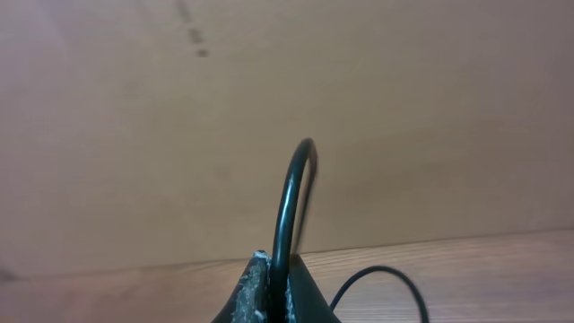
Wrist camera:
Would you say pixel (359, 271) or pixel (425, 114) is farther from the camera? Of pixel (359, 271) and pixel (425, 114), the more remote from the camera is pixel (359, 271).
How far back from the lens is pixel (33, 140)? Relative to the camera, pixel (33, 140) sits at a depth of 544 mm.
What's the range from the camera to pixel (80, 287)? Pixel (80, 287) sits 828 mm from the camera.
